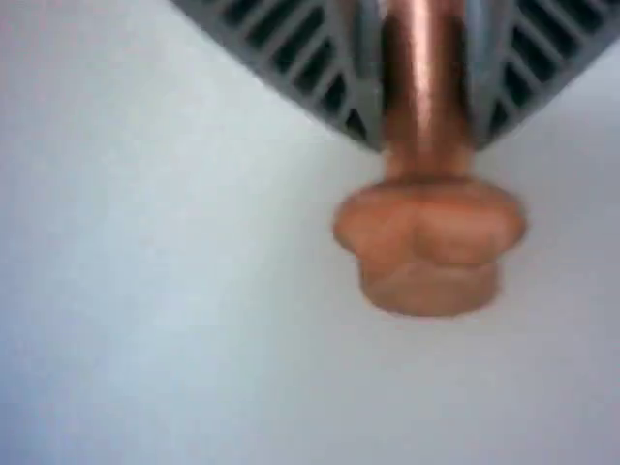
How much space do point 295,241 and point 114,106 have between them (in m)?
0.065

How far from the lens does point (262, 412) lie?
0.158m

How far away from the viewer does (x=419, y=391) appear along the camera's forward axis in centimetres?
16.0

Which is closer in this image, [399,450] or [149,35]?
[149,35]

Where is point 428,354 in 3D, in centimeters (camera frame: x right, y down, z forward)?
(4.2, 4.3, 15.5)

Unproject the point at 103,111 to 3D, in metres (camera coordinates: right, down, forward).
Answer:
(-0.058, -0.034, 0.124)

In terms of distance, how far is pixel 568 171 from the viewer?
138 millimetres

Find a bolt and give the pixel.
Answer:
(426, 243)

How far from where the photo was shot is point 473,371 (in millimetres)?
158

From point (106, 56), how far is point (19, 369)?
106mm

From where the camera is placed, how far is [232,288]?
0.468 ft

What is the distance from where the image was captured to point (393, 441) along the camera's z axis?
6.54 inches

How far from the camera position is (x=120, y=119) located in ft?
0.408

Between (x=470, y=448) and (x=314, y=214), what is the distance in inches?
4.44

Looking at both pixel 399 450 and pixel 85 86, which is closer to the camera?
pixel 85 86

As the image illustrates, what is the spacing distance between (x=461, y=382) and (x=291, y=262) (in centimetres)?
7.8

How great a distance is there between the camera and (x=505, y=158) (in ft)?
0.446
